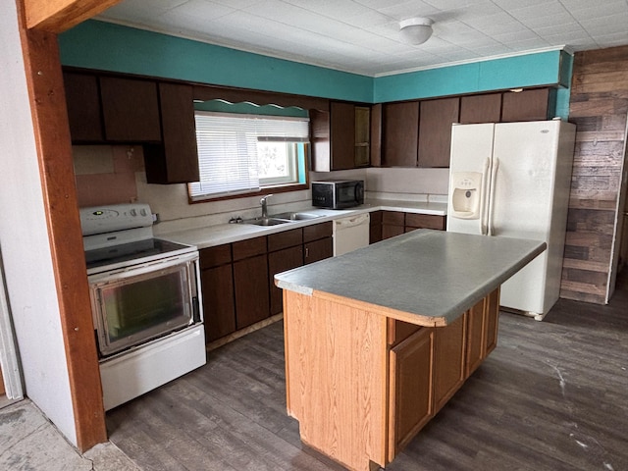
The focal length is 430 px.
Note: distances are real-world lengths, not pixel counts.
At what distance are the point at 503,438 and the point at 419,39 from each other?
8.28 feet

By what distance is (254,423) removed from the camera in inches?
93.8

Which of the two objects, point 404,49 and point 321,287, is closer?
point 321,287

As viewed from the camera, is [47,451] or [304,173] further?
[304,173]

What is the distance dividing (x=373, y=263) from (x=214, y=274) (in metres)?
1.34

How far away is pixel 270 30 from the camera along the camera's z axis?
9.98 ft

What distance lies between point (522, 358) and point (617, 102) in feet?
8.06

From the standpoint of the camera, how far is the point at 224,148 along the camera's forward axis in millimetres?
3770

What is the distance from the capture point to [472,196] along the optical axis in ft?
12.8

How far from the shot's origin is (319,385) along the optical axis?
2027 mm

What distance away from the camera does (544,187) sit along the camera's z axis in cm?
351

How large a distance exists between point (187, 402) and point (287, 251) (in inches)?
59.4

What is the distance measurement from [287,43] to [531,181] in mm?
2300

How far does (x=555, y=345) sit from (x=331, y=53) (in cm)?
302

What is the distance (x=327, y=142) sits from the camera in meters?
4.45

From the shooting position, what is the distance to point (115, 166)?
306 cm

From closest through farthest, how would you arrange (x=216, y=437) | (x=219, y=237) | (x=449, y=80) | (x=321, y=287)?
1. (x=321, y=287)
2. (x=216, y=437)
3. (x=219, y=237)
4. (x=449, y=80)

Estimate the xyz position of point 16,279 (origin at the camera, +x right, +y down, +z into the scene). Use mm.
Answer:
(-1680, 246, 2414)

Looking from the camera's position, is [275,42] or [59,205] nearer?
[59,205]

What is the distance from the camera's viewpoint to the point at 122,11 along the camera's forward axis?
252 centimetres

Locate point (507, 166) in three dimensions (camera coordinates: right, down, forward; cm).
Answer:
(165, -59, 365)

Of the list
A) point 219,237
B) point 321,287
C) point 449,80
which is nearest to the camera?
point 321,287

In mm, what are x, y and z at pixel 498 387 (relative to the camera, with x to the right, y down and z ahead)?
(1161, 951, 2686)
